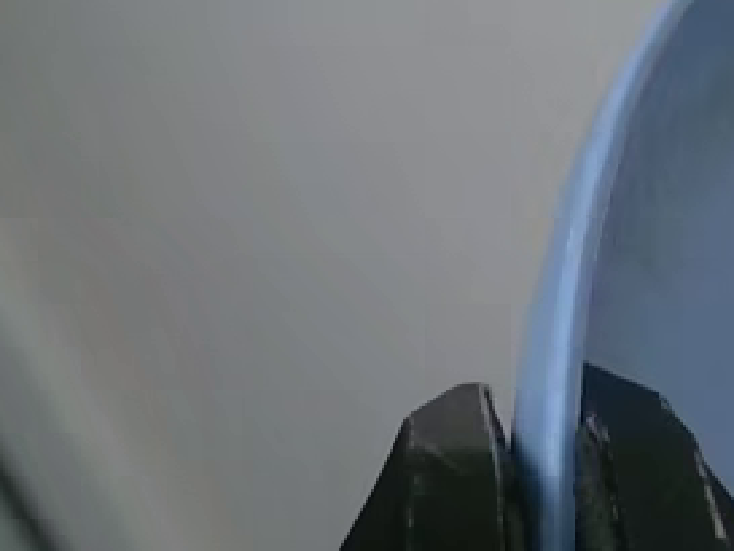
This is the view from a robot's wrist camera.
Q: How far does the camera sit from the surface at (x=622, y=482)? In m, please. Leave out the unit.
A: 0.072
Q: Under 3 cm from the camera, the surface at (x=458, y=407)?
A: No
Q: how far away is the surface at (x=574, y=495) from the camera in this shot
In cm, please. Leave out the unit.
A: 7.4
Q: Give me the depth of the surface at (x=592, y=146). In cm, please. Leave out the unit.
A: 9.0
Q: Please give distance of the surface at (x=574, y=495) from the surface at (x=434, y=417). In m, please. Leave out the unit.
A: 0.012
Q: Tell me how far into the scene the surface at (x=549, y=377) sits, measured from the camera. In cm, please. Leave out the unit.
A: 7.8
